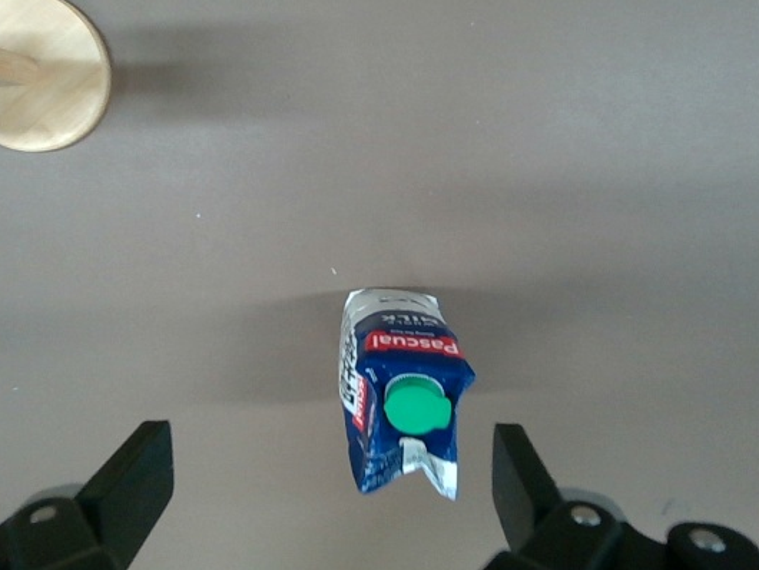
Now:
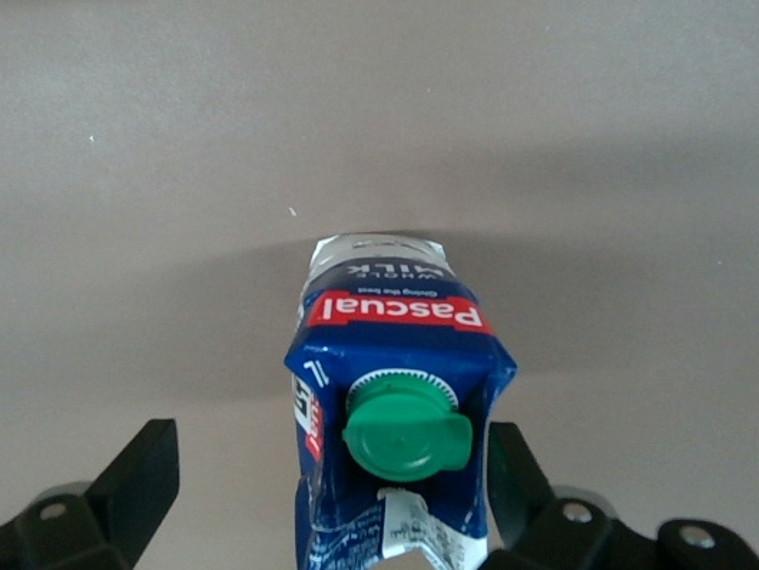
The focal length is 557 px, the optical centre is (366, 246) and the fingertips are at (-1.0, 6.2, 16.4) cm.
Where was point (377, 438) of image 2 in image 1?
[401, 410]
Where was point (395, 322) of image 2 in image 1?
[412, 350]
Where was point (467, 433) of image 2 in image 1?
[448, 408]
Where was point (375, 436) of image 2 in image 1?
[400, 408]
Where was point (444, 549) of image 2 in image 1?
[434, 469]
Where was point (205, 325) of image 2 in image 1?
[268, 348]
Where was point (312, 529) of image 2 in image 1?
[366, 456]
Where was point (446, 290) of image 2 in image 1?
[439, 332]
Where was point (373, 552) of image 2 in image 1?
[397, 469]
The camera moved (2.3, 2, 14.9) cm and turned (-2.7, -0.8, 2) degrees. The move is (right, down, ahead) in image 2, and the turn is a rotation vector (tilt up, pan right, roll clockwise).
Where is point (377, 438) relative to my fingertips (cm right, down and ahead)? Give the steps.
Match in image 1: (401, 410)
Lens distortion: small
With the camera's turn undone = (401, 410) rotated by (2.7, 0.8, -2) degrees = (414, 381)
Disparity in y = 381 - 438 = -57 px
Pixels from centre = 381 - 246 = 135 px
Depth = (focal length * move down - pixels from centre * move ahead) / disparity = (557 * 2 - 135 * 14.9) / (-57) = (1114 - 2011.5) / (-57) = -897.5 / (-57) = 15.7 cm
Right of the camera = (x - centre x) * depth / focal length = (377 - 366) * 15.7 / 557 = 0.3 cm
Down from the camera = (y - centre y) * depth / focal length = (438 - 246) * 15.7 / 557 = 5.4 cm
Offset = (right, down, depth) - fingertips = (0.3, 5.4, 15.7) - (-1.0, 6.2, 16.4) = (1.3, -0.8, -0.7) cm
Is that point where the fingertips would close? yes
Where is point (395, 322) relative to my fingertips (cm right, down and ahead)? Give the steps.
Match in image 1: (412, 350)
Lens distortion: small, but there's too little parallax to triangulate reliably
Depth ~ 16.9 cm
Right of the camera = (x - centre x) * depth / focal length = (395 - 366) * 16.9 / 557 = 0.9 cm
Down from the camera = (y - centre y) * depth / focal length = (322 - 246) * 16.9 / 557 = 2.3 cm
Offset = (right, down, depth) - fingertips = (0.9, 2.3, 16.9) - (-1.0, 6.2, 16.4) = (1.9, -3.9, 0.5) cm
Is that point where the fingertips would close? no
